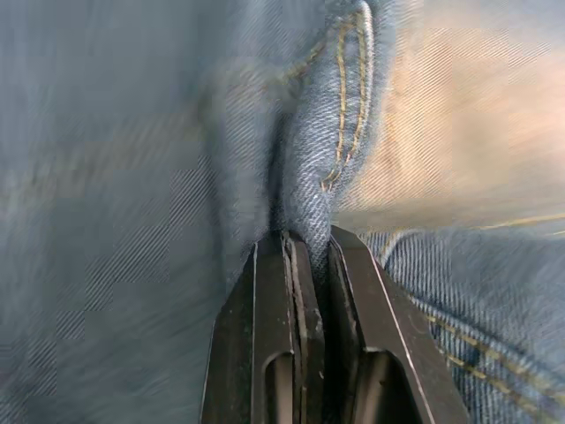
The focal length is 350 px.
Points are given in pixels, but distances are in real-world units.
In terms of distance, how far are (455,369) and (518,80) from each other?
0.360 ft

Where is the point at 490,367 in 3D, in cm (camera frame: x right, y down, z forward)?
(4.3, 3.3, 7.1)

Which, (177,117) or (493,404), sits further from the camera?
(177,117)

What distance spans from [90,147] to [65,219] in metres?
0.024

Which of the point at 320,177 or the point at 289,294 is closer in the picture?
the point at 289,294

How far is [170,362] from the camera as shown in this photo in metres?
0.090

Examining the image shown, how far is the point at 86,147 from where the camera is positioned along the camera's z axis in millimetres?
112

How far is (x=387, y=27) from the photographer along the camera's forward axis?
104mm

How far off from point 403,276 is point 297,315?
0.119 ft

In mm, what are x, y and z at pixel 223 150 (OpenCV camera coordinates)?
(-16, -17, 99)

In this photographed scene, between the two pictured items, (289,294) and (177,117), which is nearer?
(289,294)

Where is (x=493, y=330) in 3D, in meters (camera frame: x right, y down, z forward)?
(0.046, 0.026, 0.074)

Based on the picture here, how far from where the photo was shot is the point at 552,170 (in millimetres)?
109

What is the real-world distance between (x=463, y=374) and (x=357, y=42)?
88 mm

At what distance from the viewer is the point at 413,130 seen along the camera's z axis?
0.363ft

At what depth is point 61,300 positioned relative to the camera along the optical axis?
0.320 ft

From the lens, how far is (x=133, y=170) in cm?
11.0

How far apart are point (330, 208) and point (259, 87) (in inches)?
1.71

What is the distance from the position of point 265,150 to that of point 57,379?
0.081 m

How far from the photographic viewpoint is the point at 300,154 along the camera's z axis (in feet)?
0.296

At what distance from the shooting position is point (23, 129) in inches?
4.38
